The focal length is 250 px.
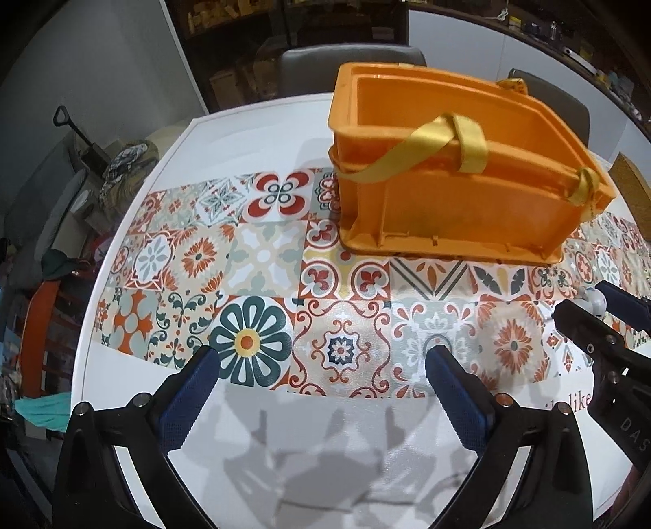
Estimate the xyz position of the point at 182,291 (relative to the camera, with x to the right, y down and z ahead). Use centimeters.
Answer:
(-17.0, 1.8, 27.0)

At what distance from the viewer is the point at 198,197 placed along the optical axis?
347 mm

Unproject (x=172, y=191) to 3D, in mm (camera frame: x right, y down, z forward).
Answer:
(-266, -151, 369)

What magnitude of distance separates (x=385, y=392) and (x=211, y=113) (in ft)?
4.012

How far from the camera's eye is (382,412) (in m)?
0.191

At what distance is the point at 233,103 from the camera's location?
911 millimetres

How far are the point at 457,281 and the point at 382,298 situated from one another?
0.085 m

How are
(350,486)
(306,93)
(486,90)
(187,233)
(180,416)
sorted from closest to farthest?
(180,416) → (350,486) → (486,90) → (187,233) → (306,93)

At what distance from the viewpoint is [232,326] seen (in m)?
0.243

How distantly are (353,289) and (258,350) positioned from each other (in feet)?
0.362

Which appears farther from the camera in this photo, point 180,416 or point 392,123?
point 392,123

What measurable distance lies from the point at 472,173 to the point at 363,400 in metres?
0.203

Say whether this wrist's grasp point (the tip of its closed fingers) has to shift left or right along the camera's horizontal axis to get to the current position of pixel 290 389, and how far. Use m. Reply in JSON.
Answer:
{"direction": "left", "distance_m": 0.029}

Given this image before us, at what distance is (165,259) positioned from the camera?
0.298m

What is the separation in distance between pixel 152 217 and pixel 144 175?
807 mm

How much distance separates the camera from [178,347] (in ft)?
0.784

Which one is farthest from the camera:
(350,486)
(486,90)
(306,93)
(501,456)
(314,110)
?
(306,93)

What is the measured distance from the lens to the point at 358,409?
0.640 ft

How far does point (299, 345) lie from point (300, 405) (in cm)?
5.7

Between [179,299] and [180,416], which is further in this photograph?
[179,299]

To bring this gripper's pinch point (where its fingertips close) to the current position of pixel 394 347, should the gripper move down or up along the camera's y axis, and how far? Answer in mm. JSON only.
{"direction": "down", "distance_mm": 30}

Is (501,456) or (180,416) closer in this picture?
(501,456)

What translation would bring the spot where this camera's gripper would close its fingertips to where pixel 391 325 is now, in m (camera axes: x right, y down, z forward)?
(0.065, 0.011, 0.095)

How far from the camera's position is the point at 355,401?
199 mm

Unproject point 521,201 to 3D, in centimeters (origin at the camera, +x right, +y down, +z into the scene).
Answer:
(17.3, -6.6, 16.0)

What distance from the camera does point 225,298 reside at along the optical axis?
25.9 cm

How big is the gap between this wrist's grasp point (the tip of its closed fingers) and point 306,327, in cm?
10.7
